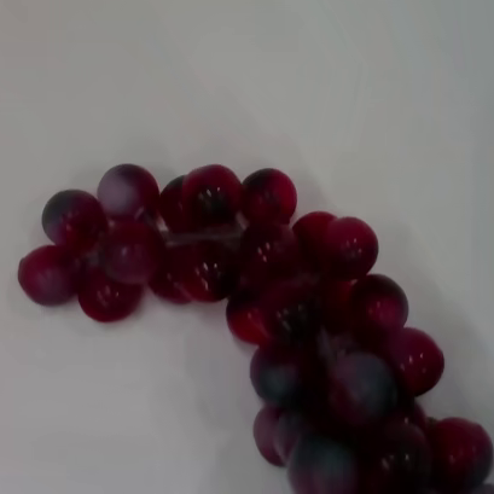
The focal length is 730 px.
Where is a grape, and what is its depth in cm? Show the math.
Location: (50, 271)
Opposite edges: (49, 245), (49, 304)
Size in pixels = 304 − 245 = 59 px
True size ≈ 1.8 cm
Depth = focal length × true size / size in pixels = 730 × 1.8 / 59 = 22.3 cm
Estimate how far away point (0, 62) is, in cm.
26.0
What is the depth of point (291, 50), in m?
0.264
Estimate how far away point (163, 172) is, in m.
0.252
